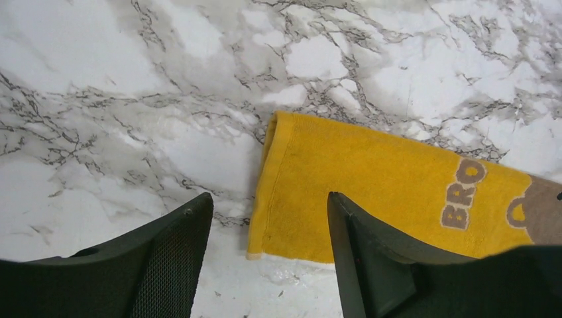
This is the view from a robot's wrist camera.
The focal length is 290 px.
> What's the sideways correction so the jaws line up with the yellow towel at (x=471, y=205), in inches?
Right by 8.1 in
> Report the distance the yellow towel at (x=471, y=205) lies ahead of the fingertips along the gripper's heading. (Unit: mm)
75 mm
